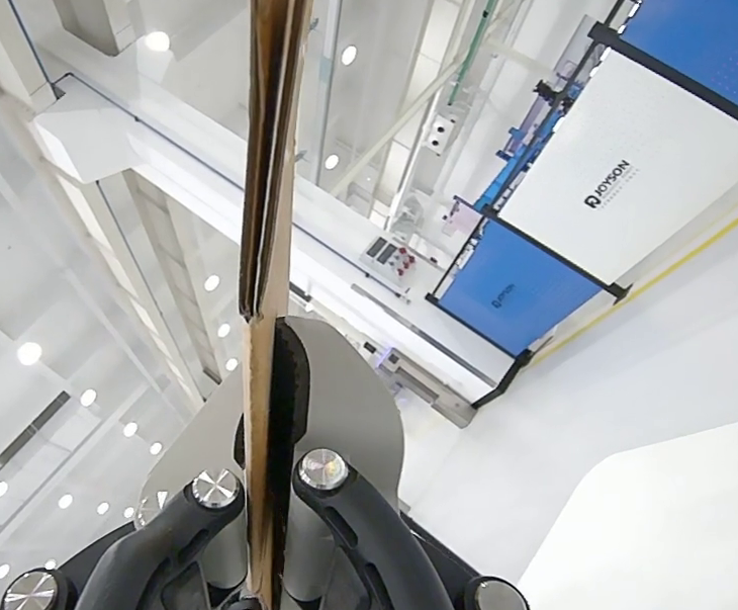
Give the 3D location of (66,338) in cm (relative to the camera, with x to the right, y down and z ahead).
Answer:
(-302.0, 33.3, 434.8)

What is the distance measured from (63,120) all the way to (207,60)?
1.57 meters

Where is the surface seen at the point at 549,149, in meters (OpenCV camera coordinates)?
(1.025, -0.909, 3.183)

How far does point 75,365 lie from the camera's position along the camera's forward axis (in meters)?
4.62

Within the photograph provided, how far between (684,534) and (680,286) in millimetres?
2930

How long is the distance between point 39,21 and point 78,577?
13.344 feet

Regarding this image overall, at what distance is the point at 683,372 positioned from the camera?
222.7cm

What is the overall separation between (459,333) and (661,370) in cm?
217.9

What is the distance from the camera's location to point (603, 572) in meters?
0.46

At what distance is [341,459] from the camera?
0.287 feet

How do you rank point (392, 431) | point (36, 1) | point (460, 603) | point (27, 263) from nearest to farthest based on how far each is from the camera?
1. point (460, 603)
2. point (392, 431)
3. point (36, 1)
4. point (27, 263)

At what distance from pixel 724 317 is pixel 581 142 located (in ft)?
4.26

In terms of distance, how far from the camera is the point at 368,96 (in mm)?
5972

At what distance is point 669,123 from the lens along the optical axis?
9.097 ft

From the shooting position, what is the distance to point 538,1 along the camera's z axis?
5099mm

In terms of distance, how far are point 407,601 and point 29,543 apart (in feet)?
24.12

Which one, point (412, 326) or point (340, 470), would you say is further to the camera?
point (412, 326)

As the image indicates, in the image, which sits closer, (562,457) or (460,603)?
(460,603)

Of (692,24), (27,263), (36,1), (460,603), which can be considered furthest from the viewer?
(27,263)

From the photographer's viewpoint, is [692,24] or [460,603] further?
[692,24]

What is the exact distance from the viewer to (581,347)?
370.5cm

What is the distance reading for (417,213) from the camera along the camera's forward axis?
249.93 inches

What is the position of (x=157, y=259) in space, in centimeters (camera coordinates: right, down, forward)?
(-231.5, -46.2, 493.5)
